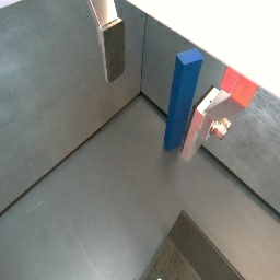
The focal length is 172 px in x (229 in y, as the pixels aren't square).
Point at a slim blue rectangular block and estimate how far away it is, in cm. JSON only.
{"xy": [183, 99], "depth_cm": 26.4}
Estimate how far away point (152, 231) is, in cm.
27.3
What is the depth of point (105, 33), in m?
0.137
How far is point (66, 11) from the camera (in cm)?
31.6
